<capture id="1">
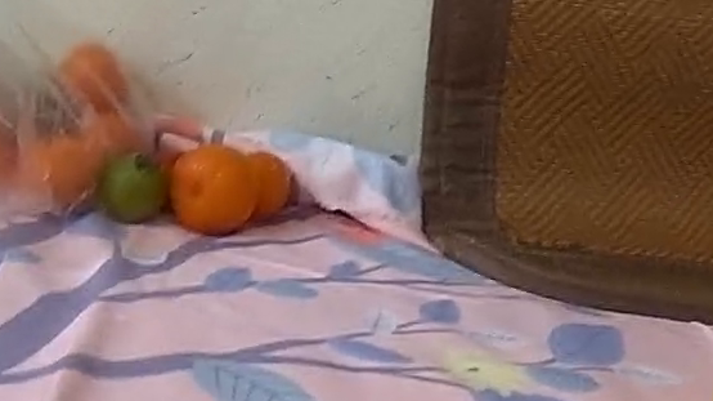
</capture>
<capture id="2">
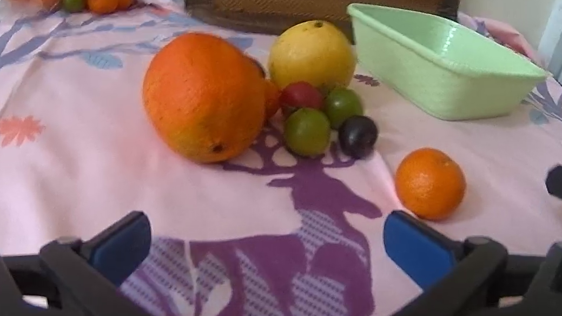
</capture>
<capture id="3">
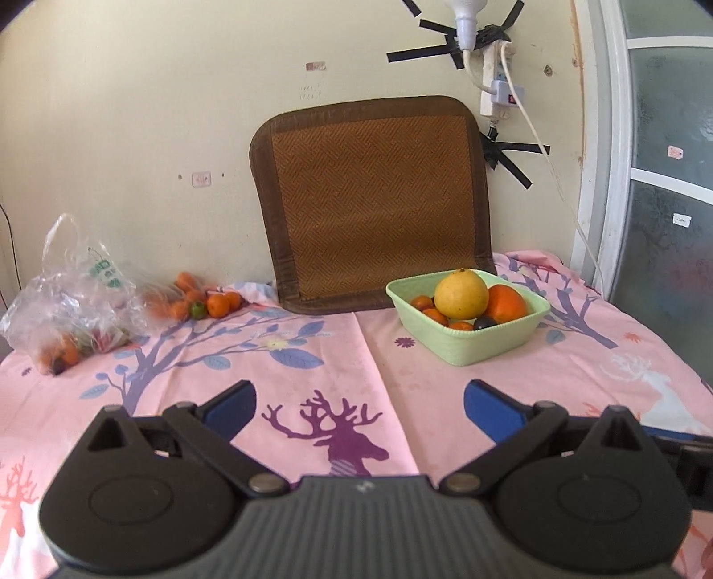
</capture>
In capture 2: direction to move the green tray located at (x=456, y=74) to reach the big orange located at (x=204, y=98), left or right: left
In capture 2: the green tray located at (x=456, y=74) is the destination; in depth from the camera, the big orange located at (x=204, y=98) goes farther
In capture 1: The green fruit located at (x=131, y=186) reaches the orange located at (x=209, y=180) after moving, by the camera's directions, 0.032 m to the right, 0.003 m up and 0.008 m forward.
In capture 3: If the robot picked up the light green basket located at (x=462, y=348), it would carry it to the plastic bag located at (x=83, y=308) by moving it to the left in the frame.
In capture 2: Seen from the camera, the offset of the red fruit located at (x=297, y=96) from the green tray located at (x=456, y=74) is 0.123 m to the left, 0.020 m down and 0.026 m back.
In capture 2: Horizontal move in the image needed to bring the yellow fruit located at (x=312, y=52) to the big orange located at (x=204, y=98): left.
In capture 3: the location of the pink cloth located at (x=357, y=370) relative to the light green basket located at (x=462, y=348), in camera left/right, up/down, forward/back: 0.110 m to the left, 0.025 m down and 0.018 m forward
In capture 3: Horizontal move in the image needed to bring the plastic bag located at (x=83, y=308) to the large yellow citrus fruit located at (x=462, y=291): right.
